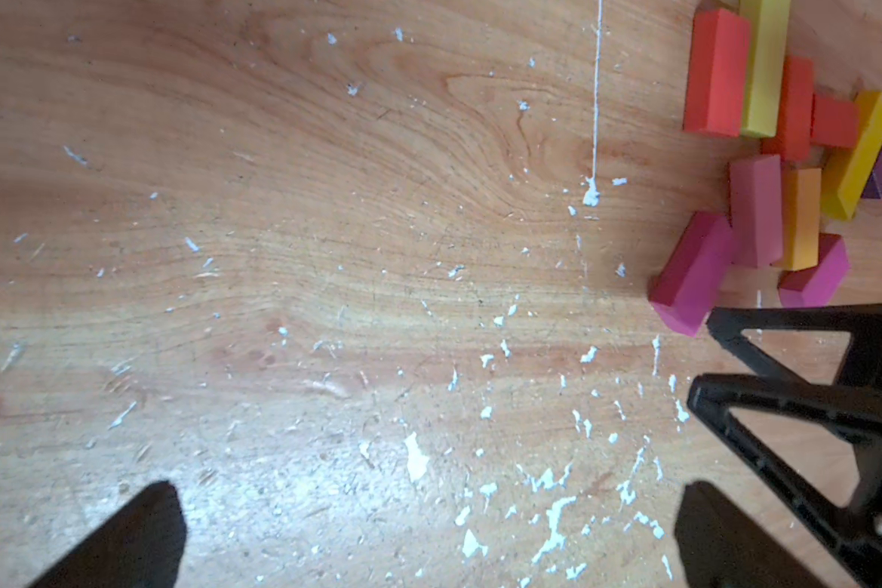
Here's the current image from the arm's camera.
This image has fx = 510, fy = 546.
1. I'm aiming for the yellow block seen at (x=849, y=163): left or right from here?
right
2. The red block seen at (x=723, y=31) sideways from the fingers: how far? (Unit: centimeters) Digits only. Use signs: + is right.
+15.6
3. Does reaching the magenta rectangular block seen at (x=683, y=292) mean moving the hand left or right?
right
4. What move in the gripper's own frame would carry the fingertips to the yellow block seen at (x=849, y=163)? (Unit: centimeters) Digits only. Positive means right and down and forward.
[+28.7, +3.6, +26.0]
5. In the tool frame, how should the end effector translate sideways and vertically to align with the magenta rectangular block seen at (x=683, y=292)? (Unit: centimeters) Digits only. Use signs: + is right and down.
[+13.5, +6.5]
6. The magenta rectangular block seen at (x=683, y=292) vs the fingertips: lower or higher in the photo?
higher
